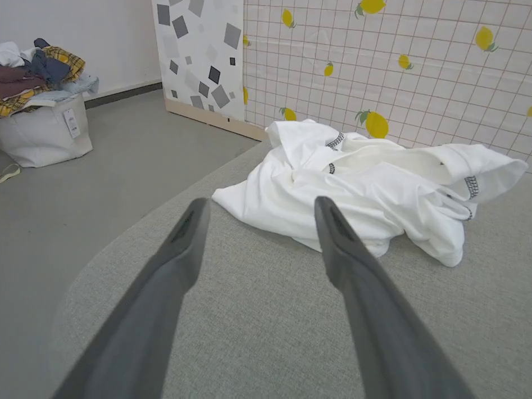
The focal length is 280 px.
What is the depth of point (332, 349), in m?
0.197
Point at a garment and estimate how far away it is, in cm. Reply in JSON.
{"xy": [3, 79], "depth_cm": 90.3}
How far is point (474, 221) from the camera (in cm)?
29.8
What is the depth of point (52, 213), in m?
0.921
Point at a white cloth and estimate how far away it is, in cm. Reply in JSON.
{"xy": [403, 190], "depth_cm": 22.4}
